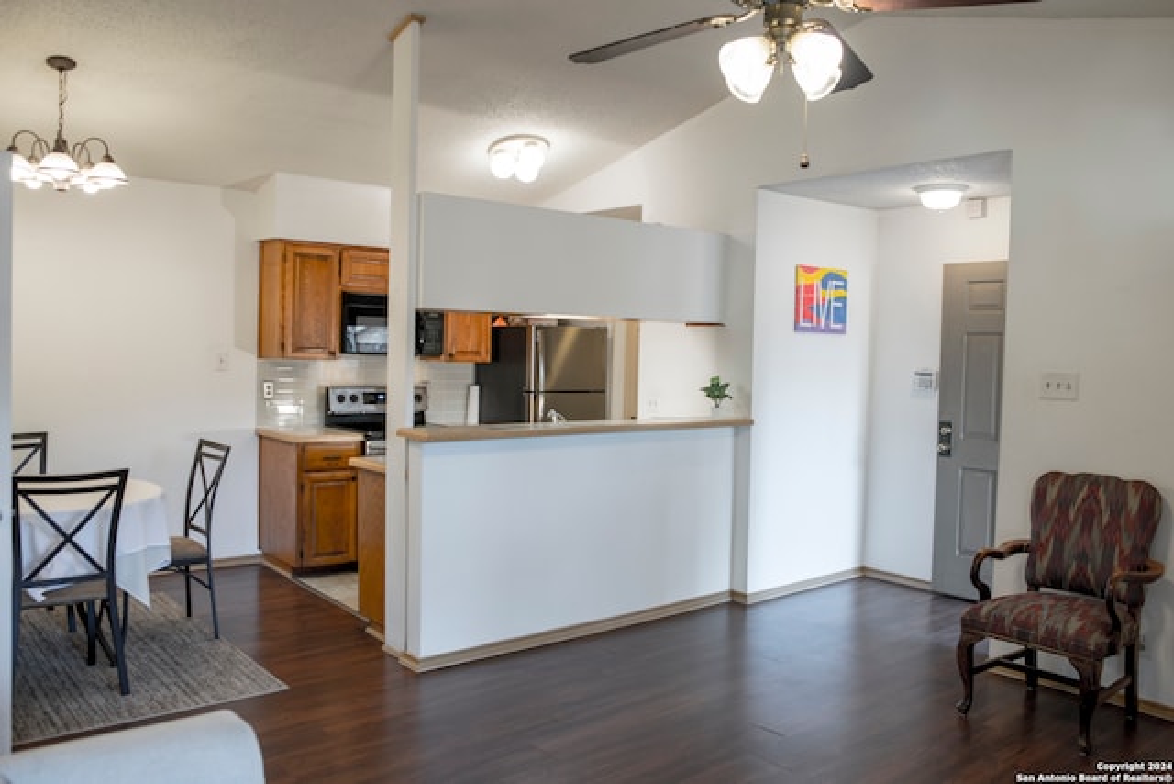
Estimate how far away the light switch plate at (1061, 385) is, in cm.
396.5
